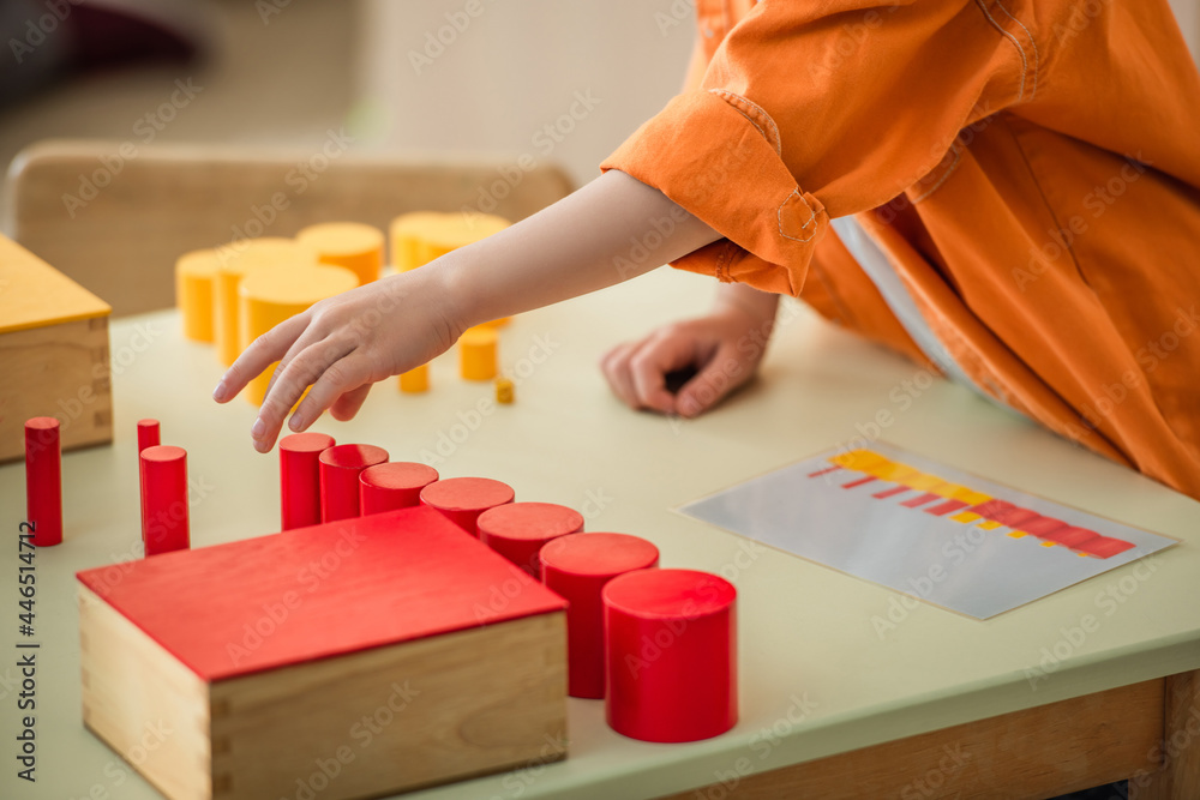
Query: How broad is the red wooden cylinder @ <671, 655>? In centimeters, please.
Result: 5.1 cm
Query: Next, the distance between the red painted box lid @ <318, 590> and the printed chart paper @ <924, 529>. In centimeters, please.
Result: 32.8 cm
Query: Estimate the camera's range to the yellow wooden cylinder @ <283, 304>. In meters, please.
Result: 1.091 m
